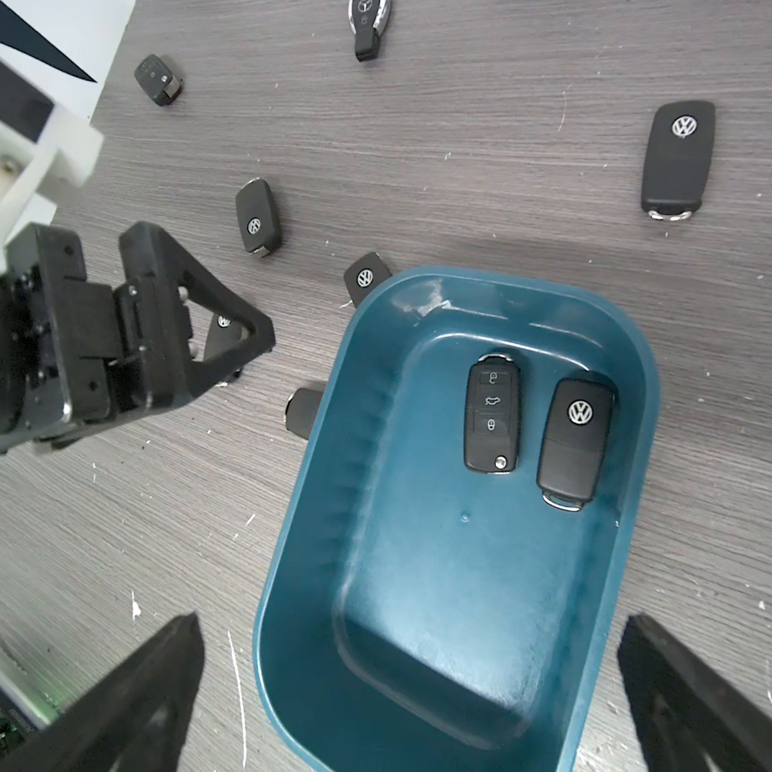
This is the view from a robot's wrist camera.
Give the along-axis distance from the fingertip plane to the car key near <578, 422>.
0.142 m.

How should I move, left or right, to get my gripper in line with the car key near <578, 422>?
Right.

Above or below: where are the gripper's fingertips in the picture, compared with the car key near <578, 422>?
Below.

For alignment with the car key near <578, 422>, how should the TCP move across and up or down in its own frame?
Right: 0.082 m, down: 0.033 m.

